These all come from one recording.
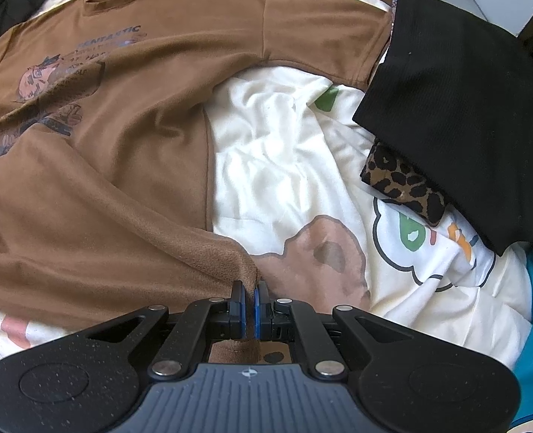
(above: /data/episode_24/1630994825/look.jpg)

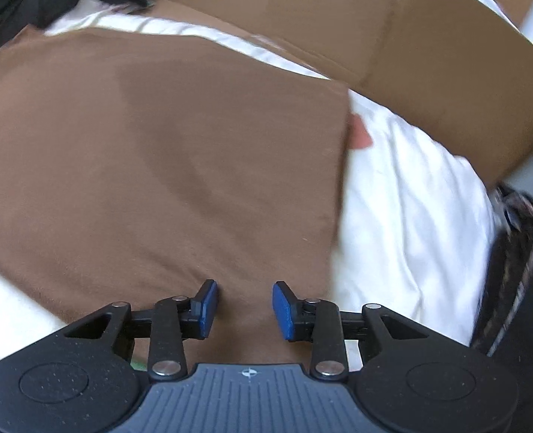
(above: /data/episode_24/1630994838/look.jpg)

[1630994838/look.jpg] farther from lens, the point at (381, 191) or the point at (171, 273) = the point at (381, 191)
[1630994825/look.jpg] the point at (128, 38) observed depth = 308 mm
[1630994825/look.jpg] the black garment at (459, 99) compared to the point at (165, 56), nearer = the black garment at (459, 99)
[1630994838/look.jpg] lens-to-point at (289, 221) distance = 192 mm
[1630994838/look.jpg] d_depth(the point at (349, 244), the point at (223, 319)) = 80 mm
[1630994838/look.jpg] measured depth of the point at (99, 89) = 221 mm
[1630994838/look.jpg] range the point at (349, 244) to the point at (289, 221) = 64 mm
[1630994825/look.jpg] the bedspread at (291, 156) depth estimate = 259 mm
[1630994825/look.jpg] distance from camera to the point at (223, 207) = 246 mm
